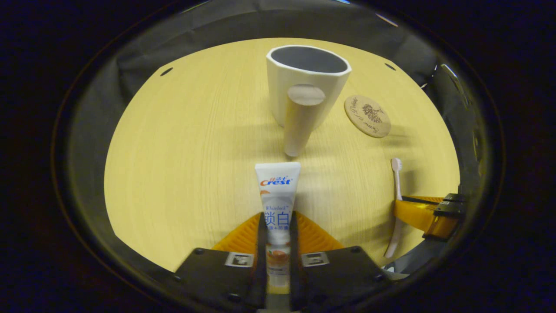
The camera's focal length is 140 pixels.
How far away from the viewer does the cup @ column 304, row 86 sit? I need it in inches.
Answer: The camera sees the cup @ column 304, row 86 at a depth of 3.0 inches.
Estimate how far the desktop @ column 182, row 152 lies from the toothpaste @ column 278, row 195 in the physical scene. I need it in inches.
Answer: Measured point to point, the toothpaste @ column 278, row 195 and the desktop @ column 182, row 152 are 6.0 inches apart.
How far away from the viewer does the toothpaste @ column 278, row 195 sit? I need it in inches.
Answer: The toothpaste @ column 278, row 195 lies at roughly 4.9 inches from the camera.
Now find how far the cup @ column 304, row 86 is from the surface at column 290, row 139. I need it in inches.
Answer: The vector from the surface at column 290, row 139 to the cup @ column 304, row 86 has a length of 2.1 inches.
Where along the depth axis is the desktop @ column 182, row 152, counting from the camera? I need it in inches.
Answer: From where the picture was taken, the desktop @ column 182, row 152 is about 6.5 inches away.
